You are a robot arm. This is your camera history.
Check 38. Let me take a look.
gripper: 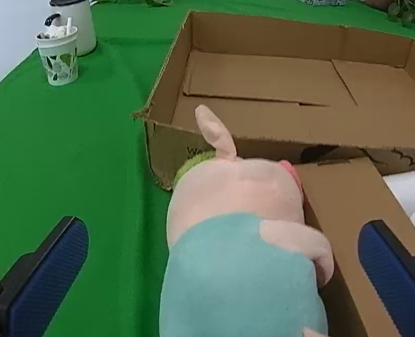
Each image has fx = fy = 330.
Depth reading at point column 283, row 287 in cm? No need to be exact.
14 cm
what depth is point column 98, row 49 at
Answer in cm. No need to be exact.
61 cm
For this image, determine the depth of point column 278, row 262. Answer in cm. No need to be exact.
15 cm
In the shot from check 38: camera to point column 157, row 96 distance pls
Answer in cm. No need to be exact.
33 cm
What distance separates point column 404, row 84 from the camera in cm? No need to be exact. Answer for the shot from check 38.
52 cm
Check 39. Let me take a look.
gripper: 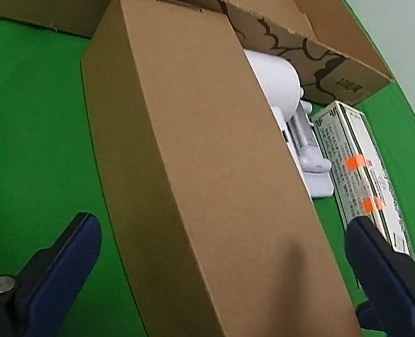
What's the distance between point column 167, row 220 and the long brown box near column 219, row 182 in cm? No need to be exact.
3 cm
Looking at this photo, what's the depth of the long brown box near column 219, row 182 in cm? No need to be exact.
13 cm
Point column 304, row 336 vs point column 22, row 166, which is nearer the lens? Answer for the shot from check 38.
Point column 304, row 336
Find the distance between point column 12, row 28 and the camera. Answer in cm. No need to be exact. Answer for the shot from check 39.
16 cm
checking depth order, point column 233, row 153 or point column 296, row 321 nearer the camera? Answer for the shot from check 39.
Point column 296, row 321
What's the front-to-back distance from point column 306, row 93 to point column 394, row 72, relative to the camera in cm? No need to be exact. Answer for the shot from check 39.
39 cm
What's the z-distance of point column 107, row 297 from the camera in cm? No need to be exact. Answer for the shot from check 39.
14 cm
